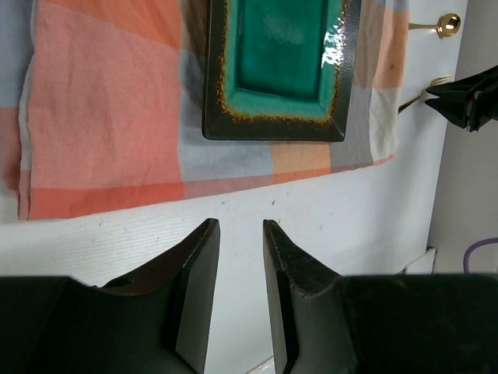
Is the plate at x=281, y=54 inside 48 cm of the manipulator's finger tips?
yep
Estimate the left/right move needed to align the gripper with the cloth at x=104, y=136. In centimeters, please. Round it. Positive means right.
-9
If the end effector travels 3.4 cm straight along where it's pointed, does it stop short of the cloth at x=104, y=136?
yep
